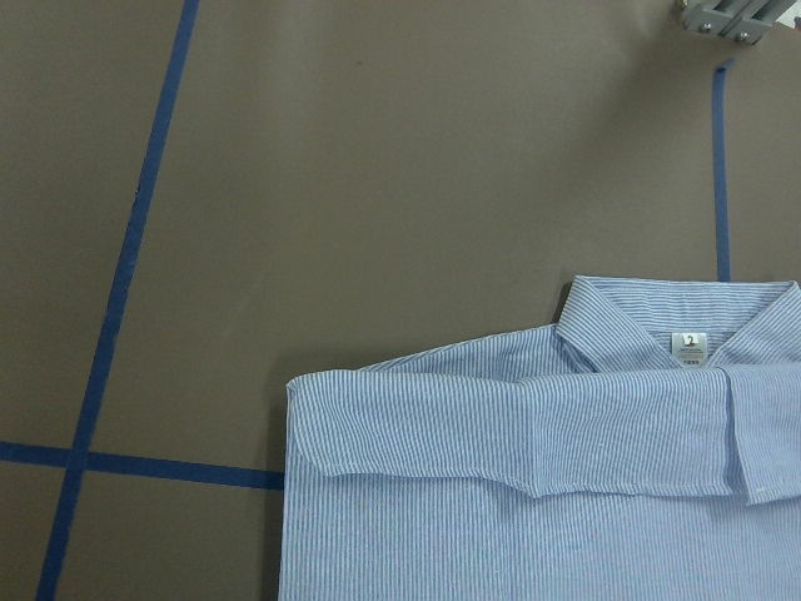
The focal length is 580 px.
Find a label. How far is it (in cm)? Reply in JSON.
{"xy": [688, 347], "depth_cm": 39.1}
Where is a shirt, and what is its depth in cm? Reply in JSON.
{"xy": [555, 462], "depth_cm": 33.7}
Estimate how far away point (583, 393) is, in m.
0.331
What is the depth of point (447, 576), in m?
0.327
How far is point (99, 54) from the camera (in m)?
0.373
